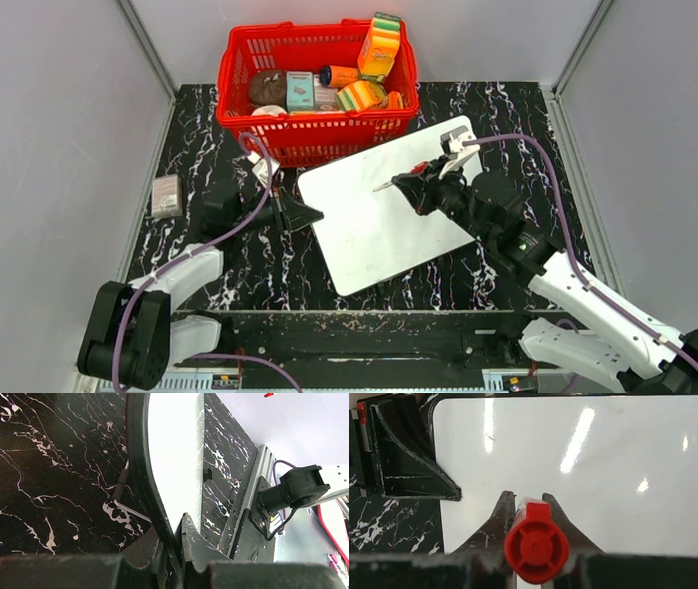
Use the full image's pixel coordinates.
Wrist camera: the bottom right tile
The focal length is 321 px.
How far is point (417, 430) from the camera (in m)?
0.340
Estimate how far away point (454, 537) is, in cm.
34.0
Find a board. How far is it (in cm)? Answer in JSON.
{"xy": [638, 482], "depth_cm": 26.7}
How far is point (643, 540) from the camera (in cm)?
27.1
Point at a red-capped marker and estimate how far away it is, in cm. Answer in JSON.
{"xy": [536, 542], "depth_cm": 6.9}
